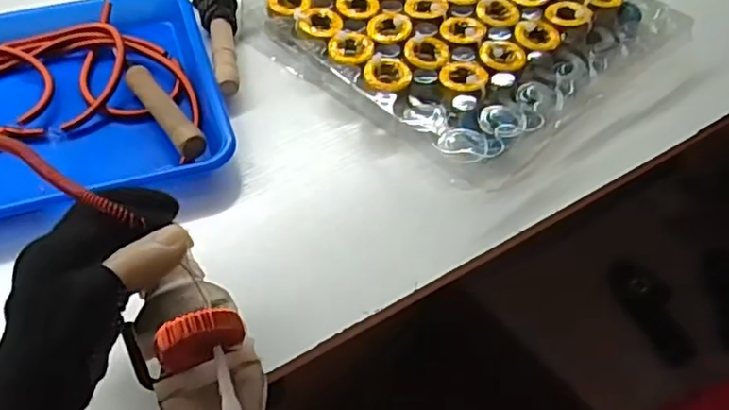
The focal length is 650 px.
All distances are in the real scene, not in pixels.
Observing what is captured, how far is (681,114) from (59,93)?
53.7 cm

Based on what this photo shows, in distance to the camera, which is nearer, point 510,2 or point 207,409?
point 207,409

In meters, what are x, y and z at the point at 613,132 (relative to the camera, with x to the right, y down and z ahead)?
(0.208, -0.060, 0.565)

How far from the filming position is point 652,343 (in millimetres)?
1301

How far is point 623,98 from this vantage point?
58.3 cm

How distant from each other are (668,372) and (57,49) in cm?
119.5

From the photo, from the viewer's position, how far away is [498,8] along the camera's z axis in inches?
24.07

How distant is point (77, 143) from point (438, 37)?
1.064 ft

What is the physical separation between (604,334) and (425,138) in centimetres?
98.7

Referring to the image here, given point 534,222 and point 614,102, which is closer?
point 534,222

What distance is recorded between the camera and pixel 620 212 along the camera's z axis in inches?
55.43

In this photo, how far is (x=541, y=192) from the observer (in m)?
0.520

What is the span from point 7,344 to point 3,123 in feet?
1.043

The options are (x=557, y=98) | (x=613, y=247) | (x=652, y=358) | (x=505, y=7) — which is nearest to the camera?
(x=557, y=98)

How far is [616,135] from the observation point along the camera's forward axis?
0.562m

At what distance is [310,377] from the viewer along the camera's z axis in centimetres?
90.8

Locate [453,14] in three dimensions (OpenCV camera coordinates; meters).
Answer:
(0.079, -0.171, 0.603)

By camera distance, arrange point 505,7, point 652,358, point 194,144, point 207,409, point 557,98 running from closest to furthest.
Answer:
1. point 207,409
2. point 194,144
3. point 557,98
4. point 505,7
5. point 652,358

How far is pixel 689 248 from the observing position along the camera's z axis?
1.307 meters

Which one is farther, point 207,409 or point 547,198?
point 547,198

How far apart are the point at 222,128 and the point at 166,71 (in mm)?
105

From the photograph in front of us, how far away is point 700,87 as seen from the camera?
0.598m

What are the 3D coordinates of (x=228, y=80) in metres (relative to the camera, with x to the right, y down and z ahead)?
(-0.118, -0.106, 0.557)
